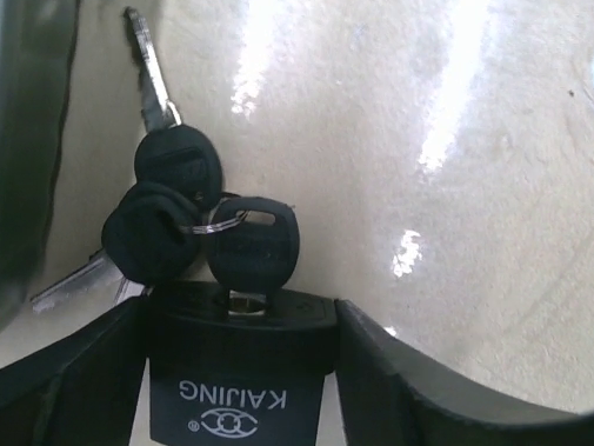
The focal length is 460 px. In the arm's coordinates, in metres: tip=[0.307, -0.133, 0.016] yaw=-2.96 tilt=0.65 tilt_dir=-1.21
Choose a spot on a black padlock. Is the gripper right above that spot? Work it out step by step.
Black padlock: at (237, 387)
Where the gripper would land: (241, 311)
Gap right in the picture ≈ 0.003 m
Gap up in the picture ≈ -0.012 m
Picture right, in the arm's axes = (cos(yaw), sin(yaw)) = (cos(-2.96), sin(-2.96)) = (-0.984, -0.181)
Picture up, in the arm's axes = (-sin(yaw), cos(yaw)) = (0.181, -0.984)
Move = gap right × picture right + gap up × picture up = 0.003 × (-0.984, -0.181) + (-0.012) × (0.181, -0.984) = (-0.005, 0.011) m
Goal = tip + move = (0.307, -0.133) + (-0.005, 0.011) = (0.302, -0.122) m
Distance to move = √((-0.005)² + 0.011²) = 0.012 m
Lined up (within 0.02 m)? 0.012 < 0.02, so yes
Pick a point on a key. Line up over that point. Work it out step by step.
Key: at (252, 258)
Where the gripper would land: (241, 311)
Gap right in the picture ≈ 0.005 m
Gap up in the picture ≈ 0.021 m
Picture right, in the arm's axes = (cos(yaw), sin(yaw)) = (cos(-2.96), sin(-2.96)) = (-0.984, -0.181)
Picture up, in the arm's axes = (-sin(yaw), cos(yaw)) = (0.181, -0.984)
Move = gap right × picture right + gap up × picture up = 0.005 × (-0.984, -0.181) + 0.021 × (0.181, -0.984) = (-0.001, -0.022) m
Goal = tip + move = (0.307, -0.133) + (-0.001, -0.022) = (0.306, -0.155) m
Distance to move = √((-0.001)² + (-0.022)²) = 0.022 m
Lined up before moving (within 0.02 m)? 0.022 ≥ 0.02, so no
